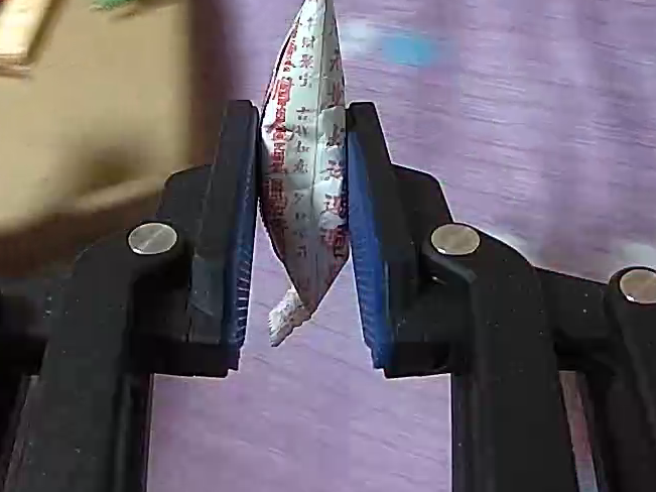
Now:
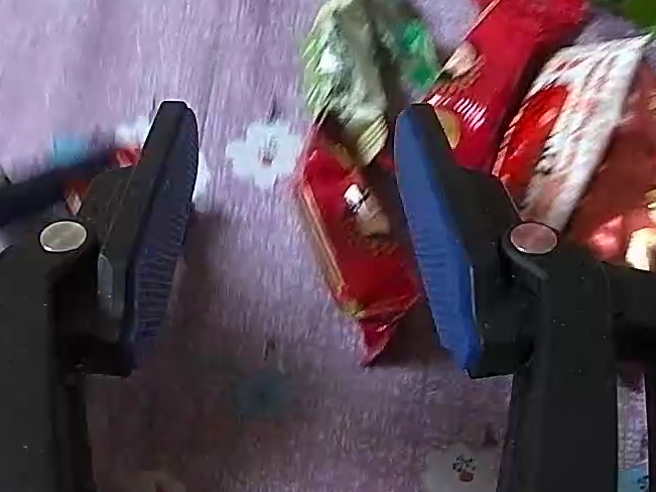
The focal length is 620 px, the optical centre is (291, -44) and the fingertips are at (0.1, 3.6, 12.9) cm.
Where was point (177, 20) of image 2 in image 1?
[525, 125]
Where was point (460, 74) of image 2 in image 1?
out of view
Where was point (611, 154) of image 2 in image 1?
out of view
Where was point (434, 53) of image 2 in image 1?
out of view
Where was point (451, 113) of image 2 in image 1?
out of view
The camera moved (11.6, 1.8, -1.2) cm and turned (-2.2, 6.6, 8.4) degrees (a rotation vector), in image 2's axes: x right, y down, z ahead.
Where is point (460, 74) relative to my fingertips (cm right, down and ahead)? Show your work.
Match in image 1: out of view, so can't triangulate
Estimated depth ≈ 16.2 cm
Right of the camera ≈ 4.6 cm
Down from the camera ≈ 3.2 cm
Offset = (right, down, depth) - fingertips = (4.6, 3.2, 16.2) - (0.1, 3.6, 12.9) = (4.5, -0.4, 3.3) cm
Would the fingertips close on that exact spot? no
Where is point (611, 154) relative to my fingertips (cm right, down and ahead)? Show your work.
Match in image 1: out of view, so can't triangulate
Estimated depth ≈ 11.7 cm
Right of the camera ≈ 6.9 cm
Down from the camera ≈ 4.3 cm
Offset = (right, down, depth) - fingertips = (6.9, 4.3, 11.7) - (0.1, 3.6, 12.9) = (6.8, 0.7, -1.2) cm
Would the fingertips close on that exact spot? no
